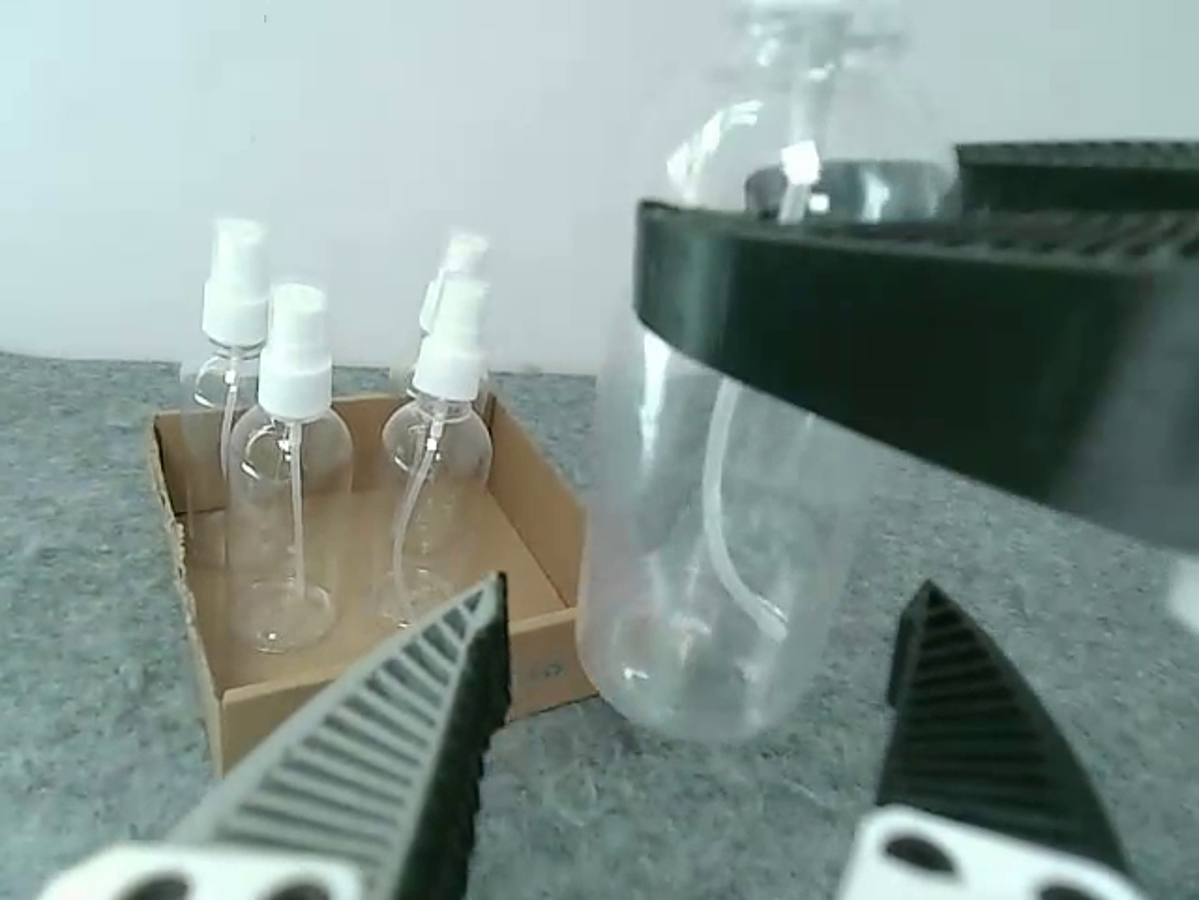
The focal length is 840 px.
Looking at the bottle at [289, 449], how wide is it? Somewhere near 0.041 m.
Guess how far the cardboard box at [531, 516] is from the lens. 0.409 m.
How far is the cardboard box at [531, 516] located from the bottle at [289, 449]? Straight line: 0.145 m.
